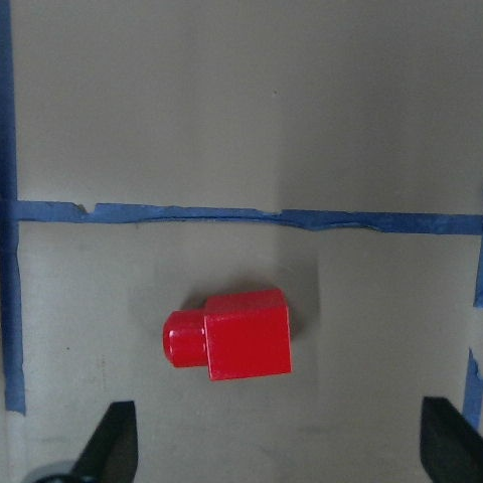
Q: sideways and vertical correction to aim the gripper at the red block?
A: 0.5 inches to the left and 0.5 inches up
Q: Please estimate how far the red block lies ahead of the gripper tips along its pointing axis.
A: 1.7 inches
